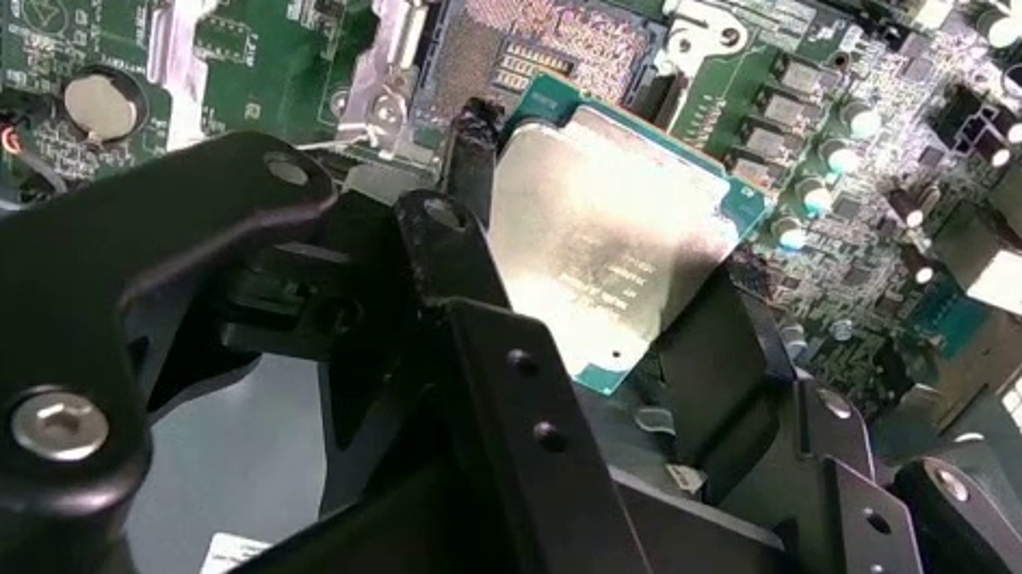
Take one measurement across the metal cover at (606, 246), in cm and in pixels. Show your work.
Real span ≈ 4.1 cm
Opposite edges: (495, 174), (690, 300)
Apparent span = √((690 - 495)² + (300 - 174)²) = 232 px
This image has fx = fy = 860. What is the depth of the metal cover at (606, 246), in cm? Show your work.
Depth = focal length · real span / apparent span = 860 · 4.1 / 232 = 15.2 cm
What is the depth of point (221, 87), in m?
0.246
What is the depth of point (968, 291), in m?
0.247
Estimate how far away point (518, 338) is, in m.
0.091
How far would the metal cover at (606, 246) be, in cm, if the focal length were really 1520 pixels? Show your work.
Depth = focal length · real span / apparent span = 1520 · 4.1 / 232 = 26.9 cm
